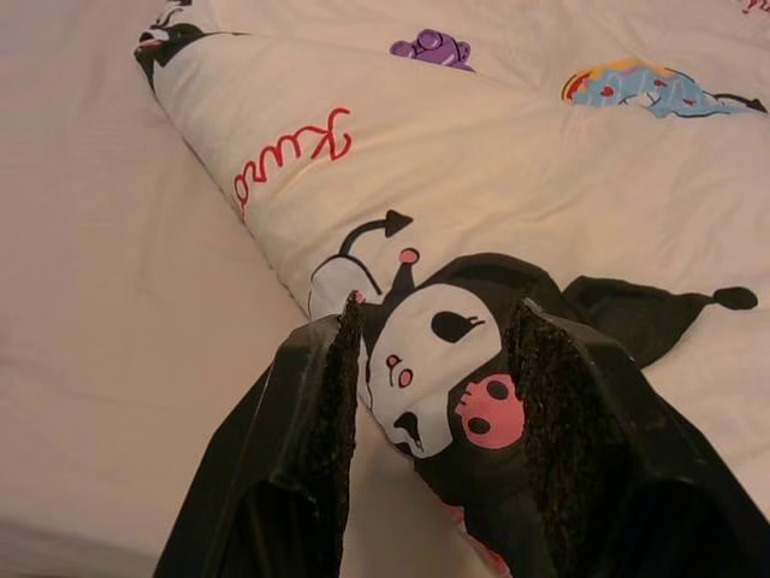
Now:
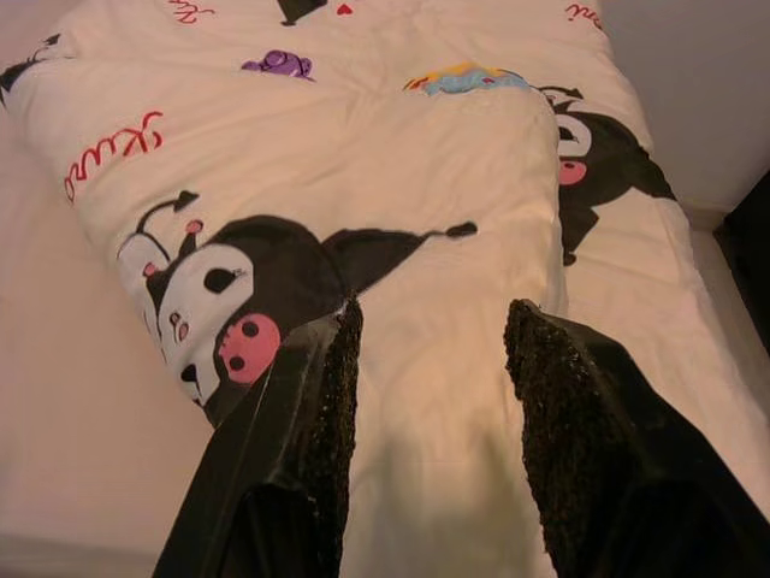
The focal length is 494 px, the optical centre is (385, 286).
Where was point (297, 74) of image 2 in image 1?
[454, 60]
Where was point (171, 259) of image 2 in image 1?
[383, 291]
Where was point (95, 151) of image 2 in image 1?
[276, 149]
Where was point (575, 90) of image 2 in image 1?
[756, 101]
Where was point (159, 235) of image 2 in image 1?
[367, 261]
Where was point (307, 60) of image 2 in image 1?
[465, 45]
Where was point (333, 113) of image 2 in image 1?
[544, 129]
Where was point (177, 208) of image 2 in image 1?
[388, 233]
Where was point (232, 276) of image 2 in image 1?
[468, 324]
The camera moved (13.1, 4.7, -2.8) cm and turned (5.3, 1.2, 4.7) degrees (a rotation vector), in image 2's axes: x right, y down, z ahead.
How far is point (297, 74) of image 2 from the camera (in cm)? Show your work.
In image 1: (454, 60)
Lens distortion: small
With the camera's turn undone = (454, 60) rotated by (-5.3, -1.2, -4.7) degrees = (425, 109)
Disparity in x = 425 - 297 = 128 px
Pixels from centre = 425 - 385 = 40 px
Depth = (focal length * move right - pixels from centre * move ahead) / disparity = (494 * 13.1 - 40 * (-2.8)) / 128 = (6471.4 - (-112)) / 128 = 6583.4 / 128 = 51.4 cm
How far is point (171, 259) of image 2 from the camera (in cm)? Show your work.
In image 1: (383, 291)
Lens distortion: small
With the camera's turn undone = (383, 291) rotated by (-5.3, -1.2, -4.7) degrees = (375, 337)
Disparity in x = 375 - 171 = 204 px
Pixels from centre = 375 - 385 = -10 px
Depth = (focal length * move right - pixels from centre * move ahead) / disparity = (494 * 13.1 - (-10) * (-2.8)) / 204 = (6471.4 - 28) / 204 = 6443.4 / 204 = 31.6 cm
